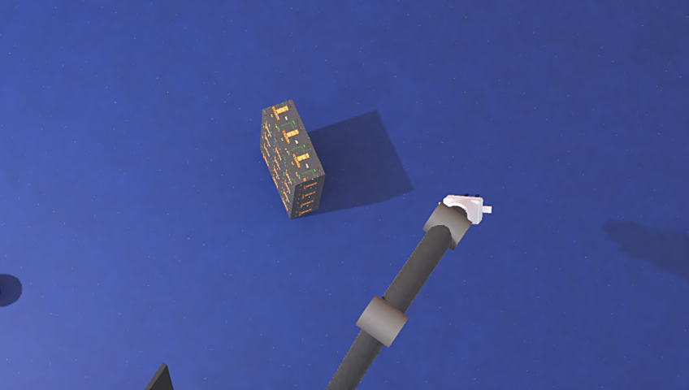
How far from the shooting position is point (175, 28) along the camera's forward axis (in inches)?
96.77

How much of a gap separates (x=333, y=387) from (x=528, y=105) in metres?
0.869

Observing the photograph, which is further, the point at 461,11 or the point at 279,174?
the point at 461,11

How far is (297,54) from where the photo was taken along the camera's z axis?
2.464 meters

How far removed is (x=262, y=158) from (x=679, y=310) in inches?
35.76

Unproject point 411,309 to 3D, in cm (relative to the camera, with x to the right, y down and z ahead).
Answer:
(13.4, 22.7, 229.8)

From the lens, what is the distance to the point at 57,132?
2.354m

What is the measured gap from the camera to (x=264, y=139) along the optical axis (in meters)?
2.289

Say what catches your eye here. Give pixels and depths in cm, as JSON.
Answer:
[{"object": "box", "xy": [291, 158], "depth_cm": 216.4}]

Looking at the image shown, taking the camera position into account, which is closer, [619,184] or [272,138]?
[272,138]

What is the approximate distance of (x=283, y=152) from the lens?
7.109 feet

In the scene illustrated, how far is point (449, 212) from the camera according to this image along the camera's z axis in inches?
72.72

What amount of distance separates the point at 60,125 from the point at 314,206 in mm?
548

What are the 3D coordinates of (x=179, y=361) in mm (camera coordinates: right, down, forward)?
(-317, 320, 2221)

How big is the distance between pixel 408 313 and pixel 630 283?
0.465 metres

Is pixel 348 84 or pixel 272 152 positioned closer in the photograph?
pixel 272 152

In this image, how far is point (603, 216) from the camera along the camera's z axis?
7.884 feet

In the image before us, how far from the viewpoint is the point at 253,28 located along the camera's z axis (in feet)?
8.120
